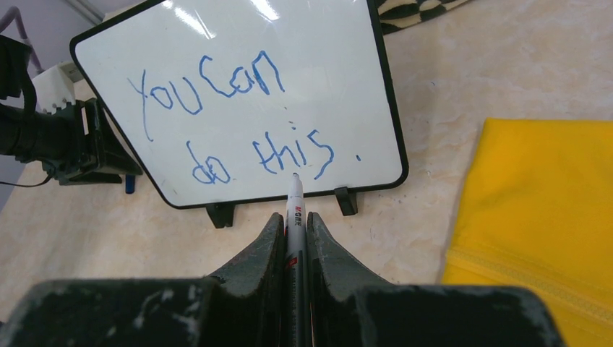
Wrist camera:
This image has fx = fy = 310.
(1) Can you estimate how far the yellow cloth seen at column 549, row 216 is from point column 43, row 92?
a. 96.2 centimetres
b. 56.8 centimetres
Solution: b
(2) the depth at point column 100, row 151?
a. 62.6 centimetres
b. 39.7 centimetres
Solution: b
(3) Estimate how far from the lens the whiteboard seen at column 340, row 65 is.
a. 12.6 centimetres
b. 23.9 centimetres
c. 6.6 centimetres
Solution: b
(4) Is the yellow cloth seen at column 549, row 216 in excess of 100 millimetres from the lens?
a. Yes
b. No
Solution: a
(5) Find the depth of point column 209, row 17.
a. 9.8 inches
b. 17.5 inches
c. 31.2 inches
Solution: a
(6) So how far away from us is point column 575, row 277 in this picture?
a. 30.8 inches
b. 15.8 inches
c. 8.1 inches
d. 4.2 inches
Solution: c
